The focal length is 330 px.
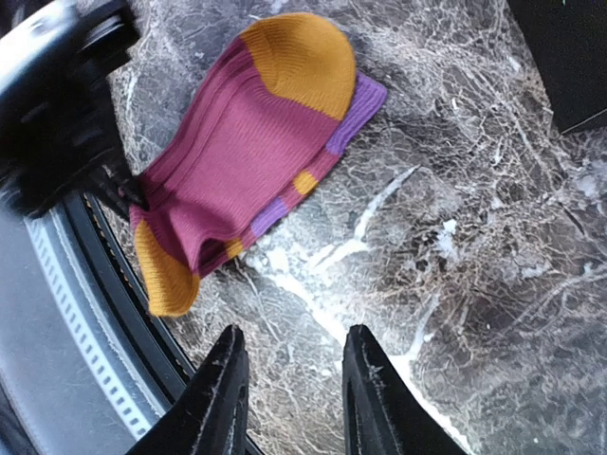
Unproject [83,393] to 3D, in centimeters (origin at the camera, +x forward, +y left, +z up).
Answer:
(25.4, 21.4, -16.9)

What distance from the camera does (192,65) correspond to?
185 millimetres

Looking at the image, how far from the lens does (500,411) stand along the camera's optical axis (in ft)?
0.42

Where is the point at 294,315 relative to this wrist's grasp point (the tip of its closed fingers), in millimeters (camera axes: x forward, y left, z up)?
(88, 1, -16)

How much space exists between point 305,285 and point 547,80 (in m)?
0.16

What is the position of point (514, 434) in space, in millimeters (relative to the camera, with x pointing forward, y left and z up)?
(125, -121, -113)

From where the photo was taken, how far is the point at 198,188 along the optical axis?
173 mm

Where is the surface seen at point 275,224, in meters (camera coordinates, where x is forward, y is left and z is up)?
(0.169, 0.010, 0.002)

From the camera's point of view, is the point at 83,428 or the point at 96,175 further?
the point at 83,428

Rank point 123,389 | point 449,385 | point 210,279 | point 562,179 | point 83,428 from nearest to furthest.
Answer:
point 562,179 < point 449,385 < point 210,279 < point 123,389 < point 83,428

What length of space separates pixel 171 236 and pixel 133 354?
0.418ft

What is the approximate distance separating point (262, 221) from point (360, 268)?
2.17 inches

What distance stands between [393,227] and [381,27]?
103 mm

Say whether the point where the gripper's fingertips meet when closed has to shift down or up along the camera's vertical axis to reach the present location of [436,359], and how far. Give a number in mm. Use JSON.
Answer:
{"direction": "down", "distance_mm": 35}

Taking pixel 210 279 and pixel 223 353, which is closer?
pixel 223 353

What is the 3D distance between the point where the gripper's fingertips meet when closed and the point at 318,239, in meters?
0.09

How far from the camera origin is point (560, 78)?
0.10 meters

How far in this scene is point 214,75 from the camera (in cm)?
15.7

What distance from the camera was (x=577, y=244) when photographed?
0.11 m

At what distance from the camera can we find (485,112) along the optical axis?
5.02 inches

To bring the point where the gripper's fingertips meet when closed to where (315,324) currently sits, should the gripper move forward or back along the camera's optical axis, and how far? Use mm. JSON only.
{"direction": "forward", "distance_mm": 84}

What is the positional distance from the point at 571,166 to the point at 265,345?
0.613ft

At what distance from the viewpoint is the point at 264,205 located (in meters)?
0.16

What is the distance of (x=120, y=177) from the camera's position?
0.462ft

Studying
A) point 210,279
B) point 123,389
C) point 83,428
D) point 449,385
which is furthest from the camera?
point 83,428

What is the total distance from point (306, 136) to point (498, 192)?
9.4 cm

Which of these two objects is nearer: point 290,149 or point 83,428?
point 290,149
